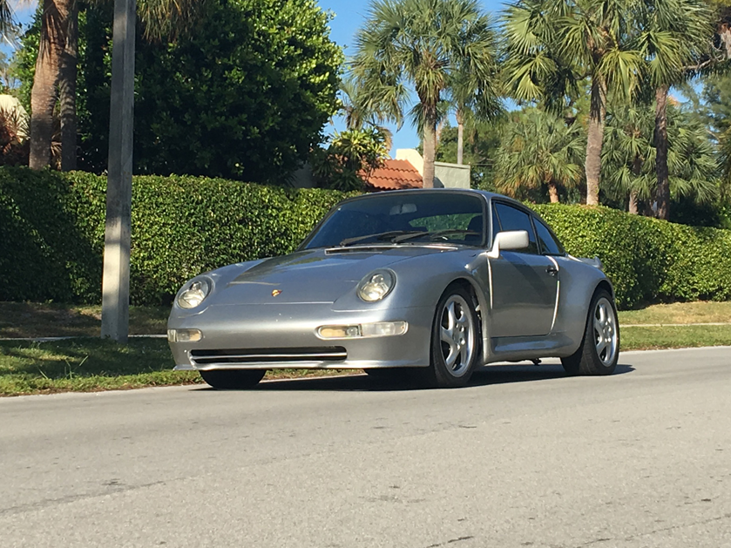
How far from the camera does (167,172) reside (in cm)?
2706

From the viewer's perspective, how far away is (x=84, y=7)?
82.6 ft

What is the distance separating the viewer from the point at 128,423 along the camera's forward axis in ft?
23.4

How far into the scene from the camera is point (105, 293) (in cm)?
1394

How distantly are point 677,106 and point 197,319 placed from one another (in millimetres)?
49247

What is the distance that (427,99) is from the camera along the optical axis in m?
29.8

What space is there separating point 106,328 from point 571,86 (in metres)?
19.8

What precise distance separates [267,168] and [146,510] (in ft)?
76.3

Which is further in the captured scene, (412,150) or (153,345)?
(412,150)

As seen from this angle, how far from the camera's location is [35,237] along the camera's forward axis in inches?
725

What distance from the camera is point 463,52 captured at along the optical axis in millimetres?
29850

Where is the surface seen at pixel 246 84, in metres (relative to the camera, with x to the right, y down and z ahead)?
(-2.56, -4.08, 26.10)

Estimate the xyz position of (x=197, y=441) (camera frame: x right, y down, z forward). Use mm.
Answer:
(-880, 876, 6370)

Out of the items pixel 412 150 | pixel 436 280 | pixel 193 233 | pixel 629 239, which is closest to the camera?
pixel 436 280

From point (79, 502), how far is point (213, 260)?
1582cm

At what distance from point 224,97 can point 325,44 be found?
390 cm

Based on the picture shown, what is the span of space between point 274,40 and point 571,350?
1787cm

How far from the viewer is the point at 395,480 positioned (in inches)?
207

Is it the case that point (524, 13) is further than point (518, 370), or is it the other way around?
point (524, 13)

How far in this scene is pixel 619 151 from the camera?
162 feet

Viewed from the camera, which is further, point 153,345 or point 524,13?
point 524,13

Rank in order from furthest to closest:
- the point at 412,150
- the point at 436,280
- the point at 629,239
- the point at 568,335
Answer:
the point at 412,150
the point at 629,239
the point at 568,335
the point at 436,280

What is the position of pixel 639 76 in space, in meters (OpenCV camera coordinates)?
(6.48, -4.67, 28.48)
